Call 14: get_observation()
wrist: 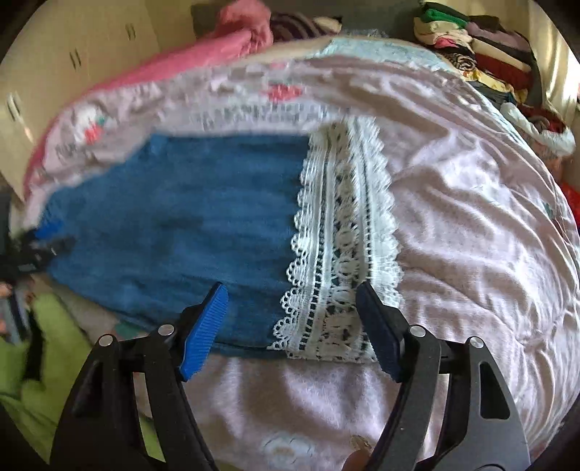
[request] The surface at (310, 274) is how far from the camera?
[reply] ~13.5 cm.
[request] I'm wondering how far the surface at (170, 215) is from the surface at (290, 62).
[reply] ~60.2 cm.
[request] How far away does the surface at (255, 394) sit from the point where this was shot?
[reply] ~10.4 cm.
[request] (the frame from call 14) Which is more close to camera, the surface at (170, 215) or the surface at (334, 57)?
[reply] The surface at (170, 215).
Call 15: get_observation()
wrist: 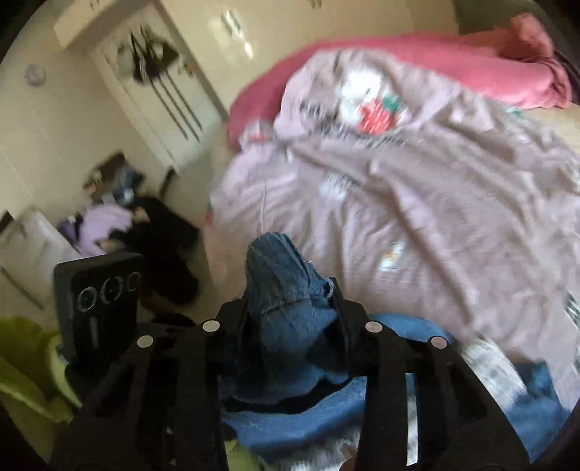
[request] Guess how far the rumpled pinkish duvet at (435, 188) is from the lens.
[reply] ~23.2 cm.
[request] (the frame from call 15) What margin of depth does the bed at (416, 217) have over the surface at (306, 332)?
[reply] ~14.1 cm.
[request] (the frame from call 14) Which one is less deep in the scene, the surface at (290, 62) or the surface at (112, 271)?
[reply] The surface at (112, 271).
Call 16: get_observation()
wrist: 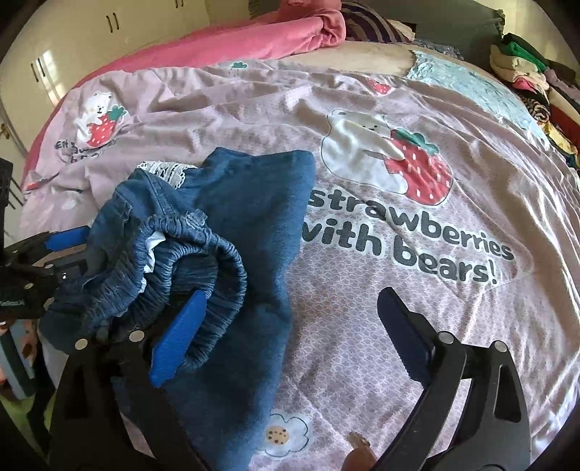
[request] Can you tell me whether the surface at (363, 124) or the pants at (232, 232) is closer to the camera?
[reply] The pants at (232, 232).
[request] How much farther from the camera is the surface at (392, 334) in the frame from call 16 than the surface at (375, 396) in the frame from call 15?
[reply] 3.9 cm.
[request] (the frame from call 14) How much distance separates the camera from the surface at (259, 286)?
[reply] ~13.4 cm.
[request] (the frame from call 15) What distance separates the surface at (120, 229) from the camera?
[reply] ~68.7 cm.
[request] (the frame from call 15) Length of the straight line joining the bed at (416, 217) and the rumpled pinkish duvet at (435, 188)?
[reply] ~5.3 cm.
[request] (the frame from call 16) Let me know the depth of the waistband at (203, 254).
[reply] ~11.9 cm.
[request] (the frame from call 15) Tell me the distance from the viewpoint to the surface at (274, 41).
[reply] ~141.9 cm.
